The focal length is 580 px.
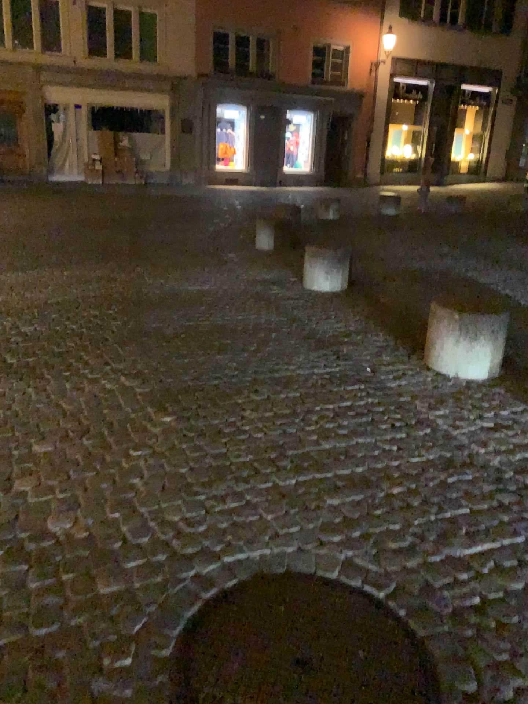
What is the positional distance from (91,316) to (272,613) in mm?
3220

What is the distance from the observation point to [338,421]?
3.09m

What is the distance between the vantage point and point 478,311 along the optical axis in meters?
3.86

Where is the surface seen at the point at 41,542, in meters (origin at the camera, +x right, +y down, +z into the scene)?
(-0.78, 0.70, 2.06)

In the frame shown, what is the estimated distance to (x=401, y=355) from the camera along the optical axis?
13.5ft

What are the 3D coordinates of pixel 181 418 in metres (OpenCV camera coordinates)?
(-0.42, 0.38, 2.99)

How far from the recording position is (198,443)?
109 inches

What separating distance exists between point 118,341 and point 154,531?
6.95ft

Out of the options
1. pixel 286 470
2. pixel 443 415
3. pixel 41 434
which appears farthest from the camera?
pixel 443 415

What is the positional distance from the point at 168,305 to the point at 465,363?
2.45m

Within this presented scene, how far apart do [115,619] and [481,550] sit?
1310mm

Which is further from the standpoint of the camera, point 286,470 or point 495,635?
point 286,470

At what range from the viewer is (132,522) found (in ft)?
7.11

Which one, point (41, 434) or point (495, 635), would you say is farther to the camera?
point (41, 434)

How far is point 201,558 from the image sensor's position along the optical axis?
2.01m

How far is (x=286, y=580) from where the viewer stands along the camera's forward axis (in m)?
1.94

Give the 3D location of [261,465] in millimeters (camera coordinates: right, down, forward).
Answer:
(-7, 541, 2613)

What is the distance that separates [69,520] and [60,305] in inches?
114

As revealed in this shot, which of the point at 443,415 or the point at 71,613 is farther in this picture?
the point at 443,415

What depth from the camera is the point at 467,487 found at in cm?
255

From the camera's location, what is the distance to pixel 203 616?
1.77 metres

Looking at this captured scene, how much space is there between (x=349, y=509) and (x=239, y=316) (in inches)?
103

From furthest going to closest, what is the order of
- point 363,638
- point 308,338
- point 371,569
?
point 308,338 > point 371,569 > point 363,638
